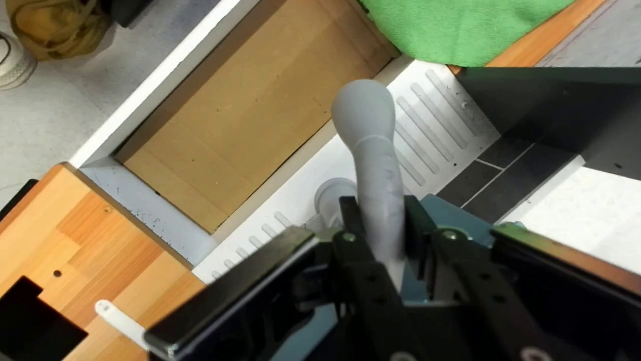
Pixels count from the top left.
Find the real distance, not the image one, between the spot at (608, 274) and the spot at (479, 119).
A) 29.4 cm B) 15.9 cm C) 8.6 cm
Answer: A
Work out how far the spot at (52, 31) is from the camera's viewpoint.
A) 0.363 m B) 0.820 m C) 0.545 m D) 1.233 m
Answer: B
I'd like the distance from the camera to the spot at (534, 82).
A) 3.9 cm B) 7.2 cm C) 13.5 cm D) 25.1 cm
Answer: D
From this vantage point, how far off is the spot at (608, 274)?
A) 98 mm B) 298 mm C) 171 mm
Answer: A
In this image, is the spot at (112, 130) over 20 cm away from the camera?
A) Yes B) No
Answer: A
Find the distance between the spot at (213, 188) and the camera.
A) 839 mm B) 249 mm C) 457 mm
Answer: C
